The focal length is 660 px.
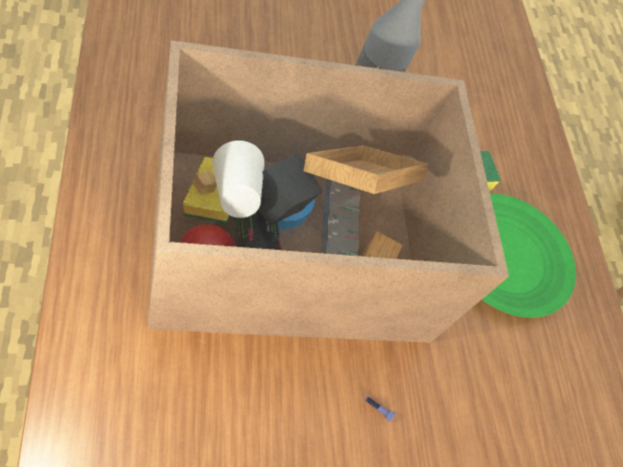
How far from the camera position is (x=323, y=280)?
749 millimetres

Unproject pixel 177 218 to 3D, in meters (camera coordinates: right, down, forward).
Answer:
(-0.194, -0.022, 0.939)

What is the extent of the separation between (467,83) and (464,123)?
40.2 centimetres

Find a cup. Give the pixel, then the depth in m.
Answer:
[239,177], 0.783 m

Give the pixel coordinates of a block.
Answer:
(205, 183)

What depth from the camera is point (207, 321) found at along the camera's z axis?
2.740ft

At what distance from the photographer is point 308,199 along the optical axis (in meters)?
0.840

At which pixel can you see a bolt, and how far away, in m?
[380, 409], 0.870 m

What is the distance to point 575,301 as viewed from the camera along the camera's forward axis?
3.462ft

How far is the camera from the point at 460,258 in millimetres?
859

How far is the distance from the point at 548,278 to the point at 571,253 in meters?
0.063

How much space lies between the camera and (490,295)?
39.49 inches

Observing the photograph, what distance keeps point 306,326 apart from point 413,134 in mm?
339

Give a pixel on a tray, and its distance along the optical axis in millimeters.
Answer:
[368, 163], 950 millimeters

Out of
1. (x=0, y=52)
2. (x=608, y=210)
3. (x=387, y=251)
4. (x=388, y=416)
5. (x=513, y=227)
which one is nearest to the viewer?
(x=388, y=416)

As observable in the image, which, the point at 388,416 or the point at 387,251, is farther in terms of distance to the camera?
the point at 387,251

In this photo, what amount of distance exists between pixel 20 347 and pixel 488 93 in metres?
1.323

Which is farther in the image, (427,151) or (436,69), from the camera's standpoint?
(436,69)

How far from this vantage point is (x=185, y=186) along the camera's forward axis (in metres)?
0.969

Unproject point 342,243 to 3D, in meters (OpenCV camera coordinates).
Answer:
(0.044, 0.014, 0.949)

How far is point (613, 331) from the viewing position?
41.16 inches
